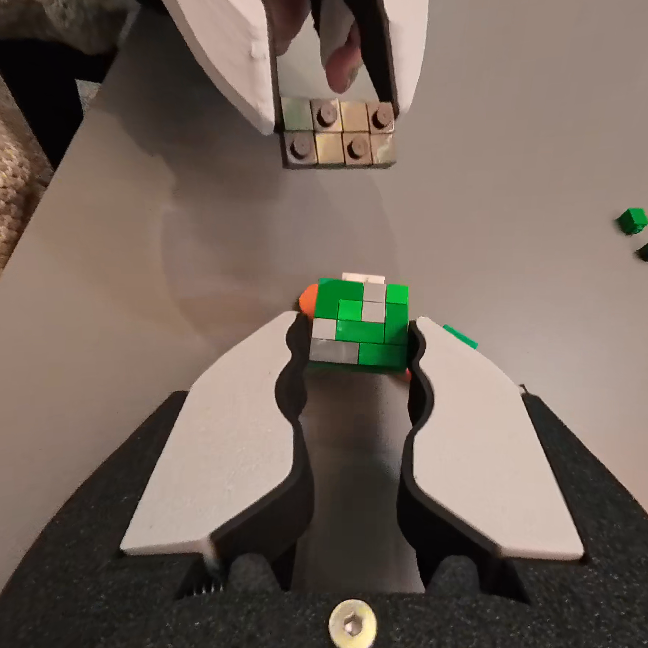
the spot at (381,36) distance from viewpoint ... 4.4 inches.
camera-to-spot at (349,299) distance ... 5.4 inches.
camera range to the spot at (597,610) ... 1.9 inches.
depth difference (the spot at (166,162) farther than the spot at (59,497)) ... 2.5 inches.
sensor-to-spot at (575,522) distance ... 2.4 inches.
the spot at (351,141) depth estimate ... 4.4 inches.
